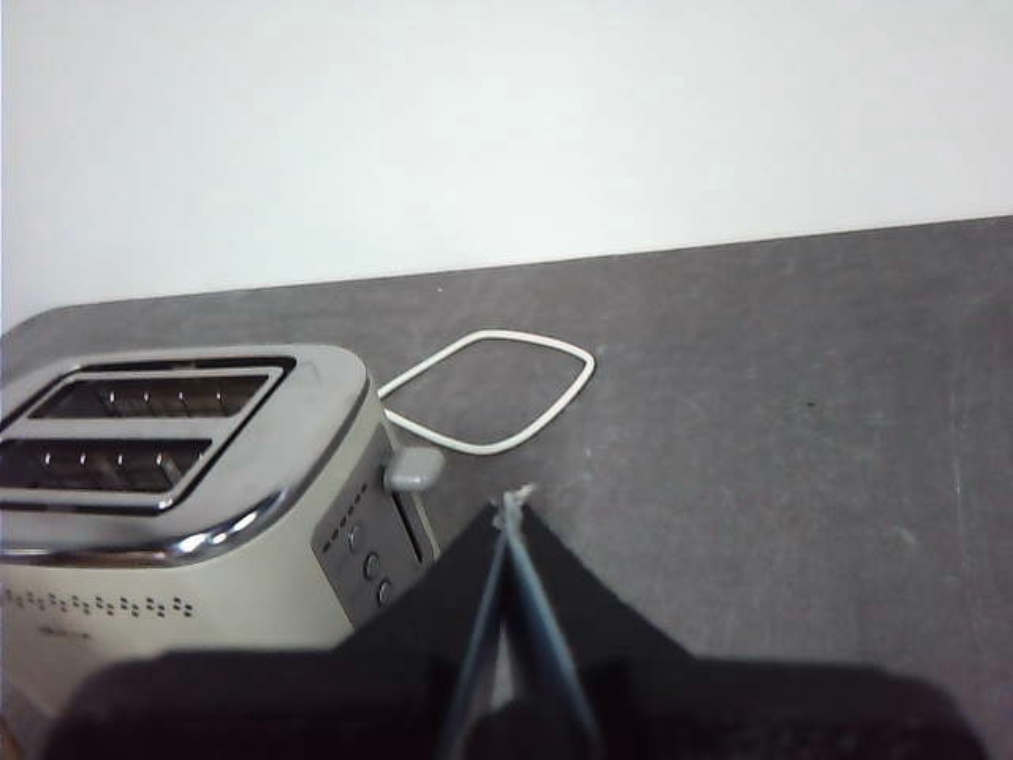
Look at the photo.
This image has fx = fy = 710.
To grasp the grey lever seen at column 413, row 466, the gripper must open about 2.9cm.
